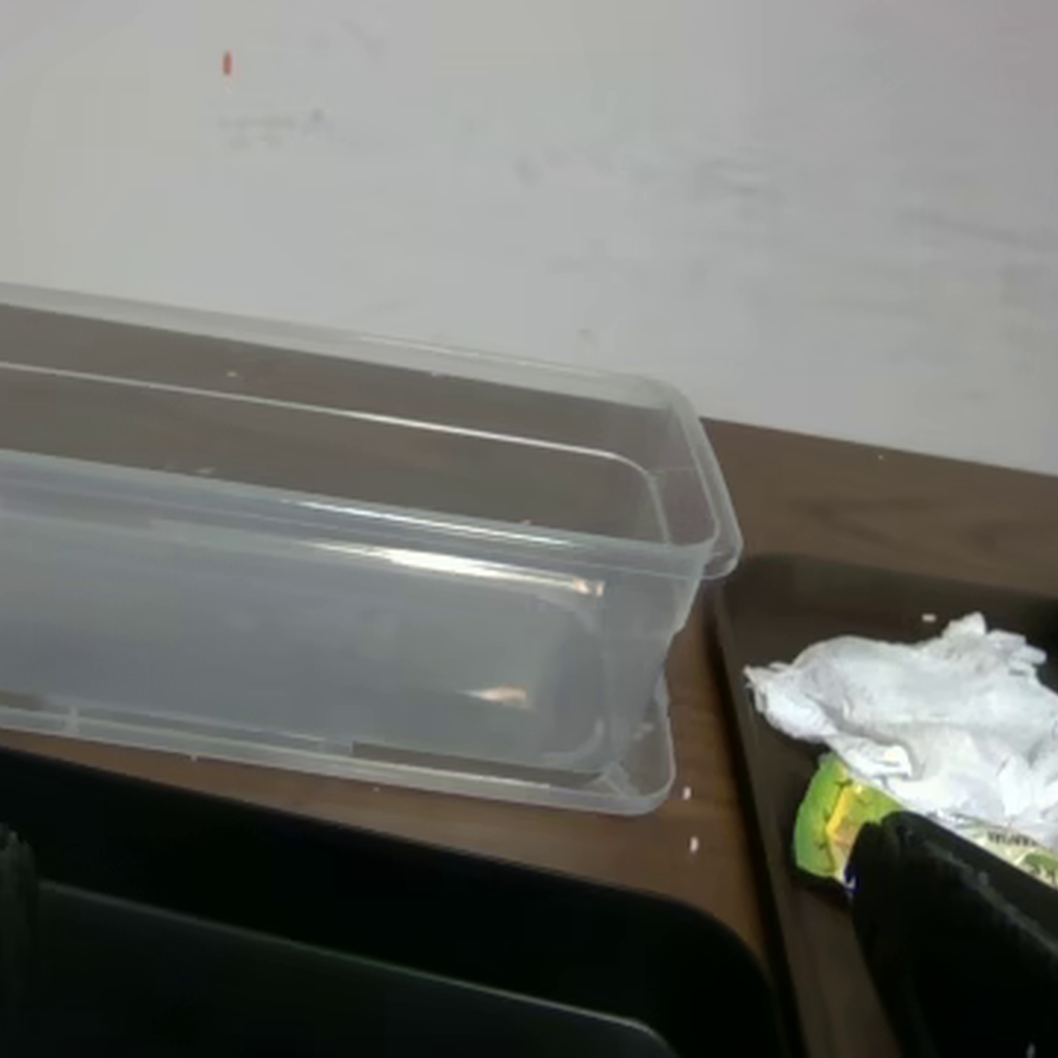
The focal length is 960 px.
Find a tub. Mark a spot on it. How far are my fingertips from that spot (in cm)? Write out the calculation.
Where the fingertips would meet: pixel (430, 869), depth ~ 9.5 cm
Tub: pixel (198, 545), depth ~ 28.8 cm
Ahead = object depth - fingertip depth = 28.8 - 9.5 = 19.3 cm
Right of the fingertips ~ -7.2 cm
Down from the fingertips ~ -3.0 cm
Distance = sqrt(ahead**2 + right**2 + down**2) = sqrt(19.3**2 + (-7.2)**2 + (-3.0)**2) = 20.8 cm
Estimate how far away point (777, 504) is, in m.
0.53
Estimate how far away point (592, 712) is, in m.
0.32
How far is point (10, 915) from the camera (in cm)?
9.1
